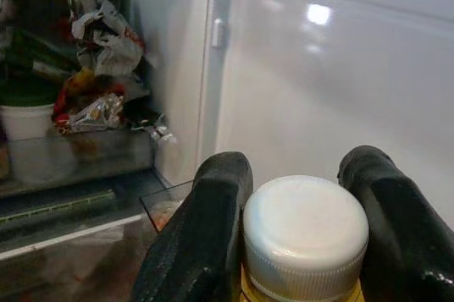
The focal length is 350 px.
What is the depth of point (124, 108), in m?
0.632
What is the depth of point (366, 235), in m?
0.069
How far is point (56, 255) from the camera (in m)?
0.548
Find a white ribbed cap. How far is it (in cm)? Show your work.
Pixel: (306, 227)
Edges: (245, 242), (367, 242)
Size in pixels = 367 - 245 = 122 px
True size ~ 2.4 cm
Distance = focal length * true size / size in pixels = 350 * 2.4 / 122 = 6.9 cm
